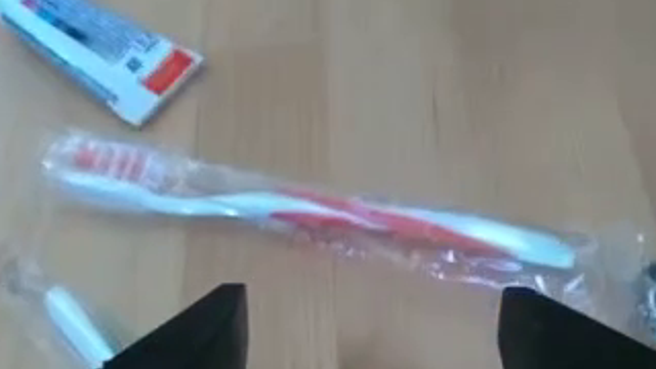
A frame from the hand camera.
<question>Would a person facing the camera need to reach to their right to get the white tube?</question>
<answer>yes</answer>
<question>Would a gripper entering from the left border of the photo reach the white tube sooner than one entering from the right border?</question>
<answer>yes</answer>
